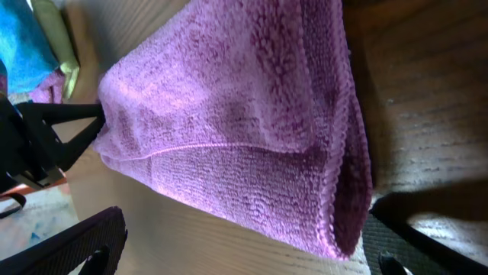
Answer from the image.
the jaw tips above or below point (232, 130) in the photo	Below
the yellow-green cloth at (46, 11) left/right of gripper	Left
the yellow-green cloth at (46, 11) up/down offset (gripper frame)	9 centimetres up
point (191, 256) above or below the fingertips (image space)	Below
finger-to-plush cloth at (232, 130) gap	4 centimetres
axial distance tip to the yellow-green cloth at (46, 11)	31 centimetres
